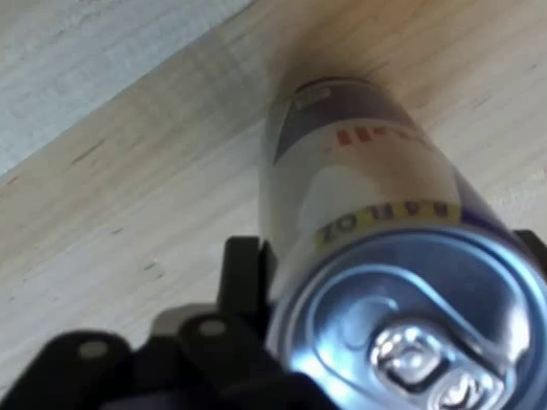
1. Let me know the depth of the can at 388,187. Measure in cm. Digits only.
14.4
2. What depth would a depth sensor at the camera report for the spot at 127,407, in cm? Digits only.
11.3
3. What's the range from the camera to the spot at 73,42, in cm? Digits only.
23.2
4. How far from the camera would you say the spot at 498,264 is, in cm? Digits only.
13.1
5. What is the distance between the spot at 73,42 and the can at 388,187, measured point to point, in cm? Digits only.
12.9
